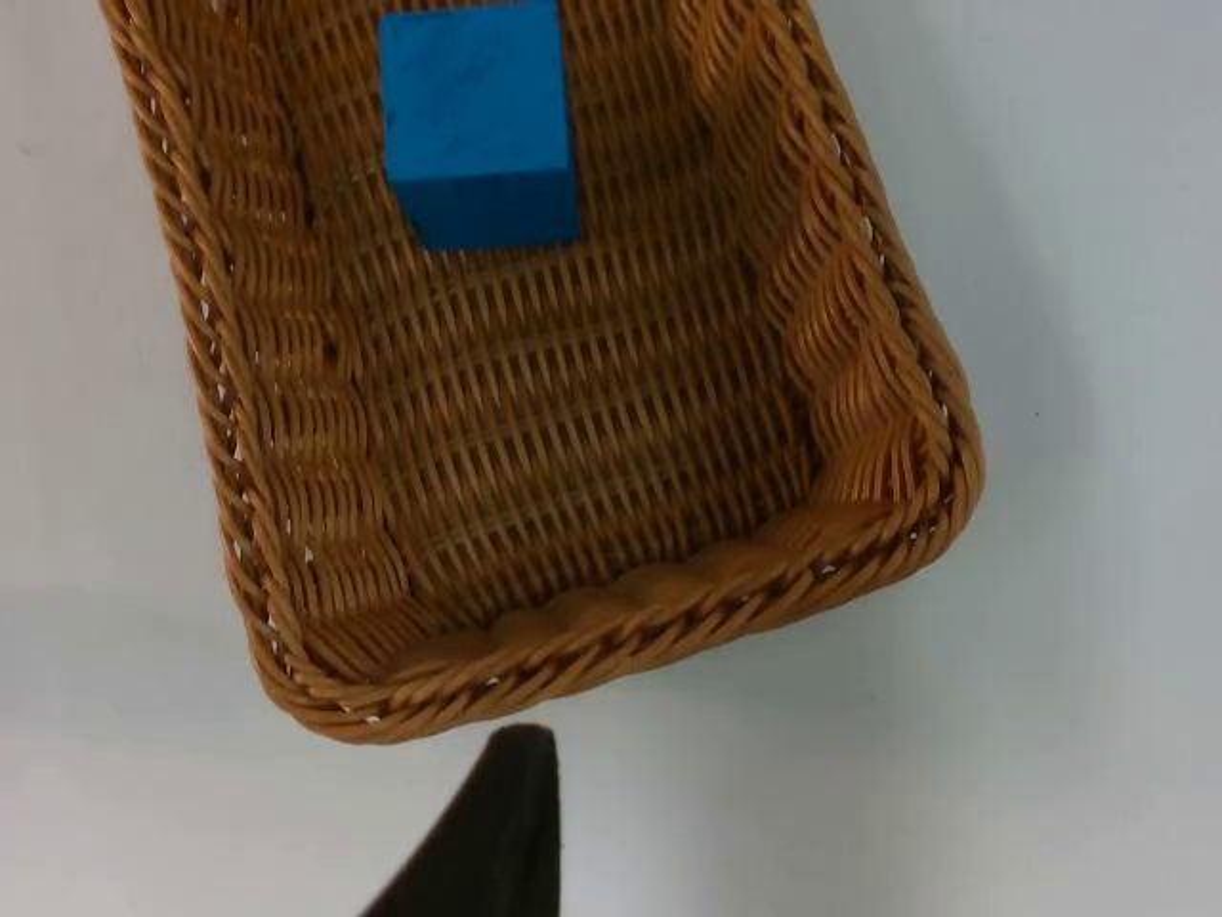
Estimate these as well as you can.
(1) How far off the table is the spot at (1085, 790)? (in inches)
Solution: 0.0 inches
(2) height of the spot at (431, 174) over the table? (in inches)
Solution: 2.6 inches
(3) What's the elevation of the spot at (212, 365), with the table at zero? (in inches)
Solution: 2.4 inches
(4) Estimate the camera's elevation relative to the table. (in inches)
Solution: 14.0 inches
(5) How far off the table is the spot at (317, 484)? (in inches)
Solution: 1.6 inches
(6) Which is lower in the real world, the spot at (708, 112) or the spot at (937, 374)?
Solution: The spot at (708, 112)
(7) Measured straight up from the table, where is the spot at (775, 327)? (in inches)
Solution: 0.6 inches
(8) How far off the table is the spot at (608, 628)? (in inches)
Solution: 2.5 inches
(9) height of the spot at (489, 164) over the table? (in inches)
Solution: 2.6 inches
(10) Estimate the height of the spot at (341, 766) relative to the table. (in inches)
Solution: 0.0 inches
